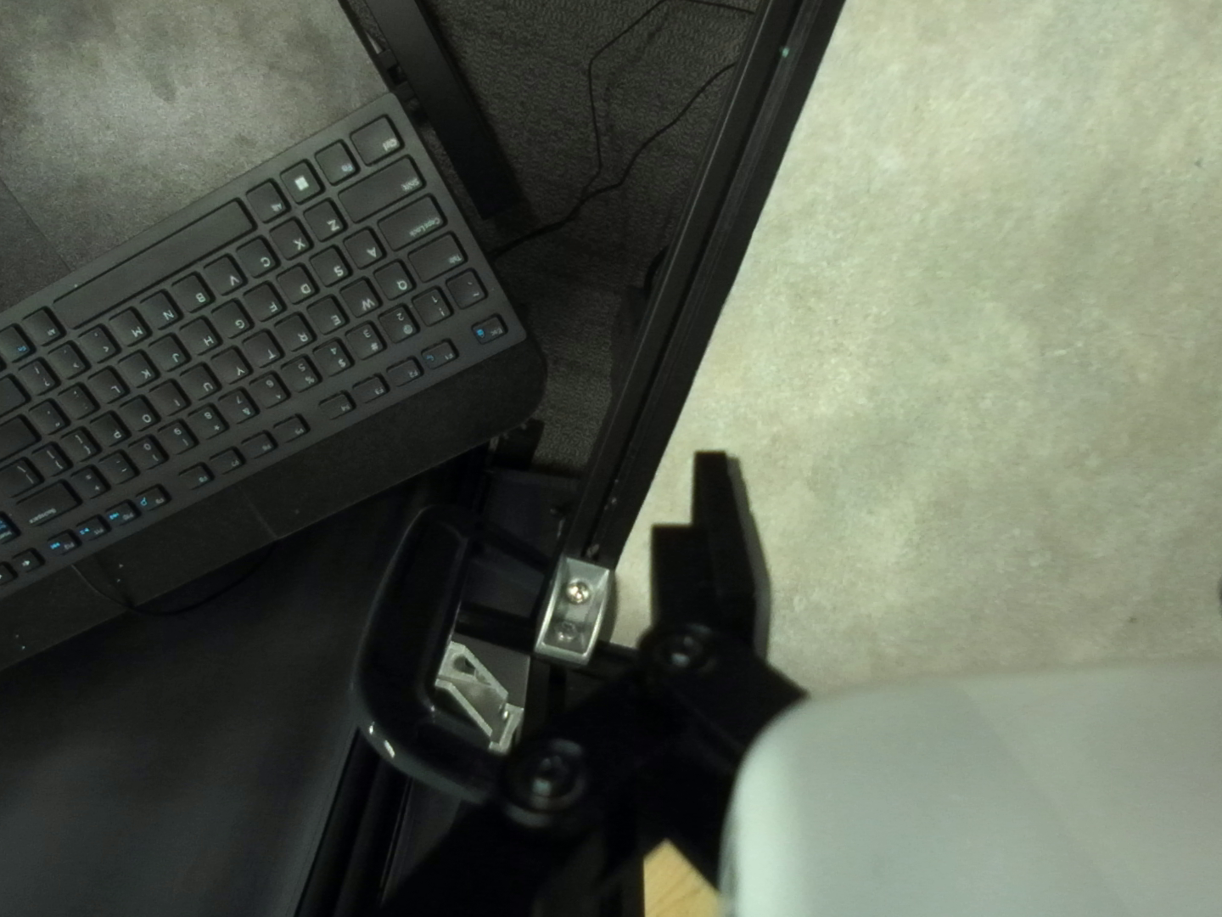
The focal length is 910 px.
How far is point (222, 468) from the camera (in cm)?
47.4
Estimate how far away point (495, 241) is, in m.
1.160
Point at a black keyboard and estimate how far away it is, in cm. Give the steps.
Pixel: (306, 297)
Endpoints: (56, 284), (178, 509)
Size in the image = √((178 - 56)² + (509 - 284)²) = 256 px
Actual size ≈ 12.5 cm
Depth = focal length · actual size / size in the image = 910 · 12.5 / 256 = 44.4 cm
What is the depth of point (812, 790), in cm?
7.3
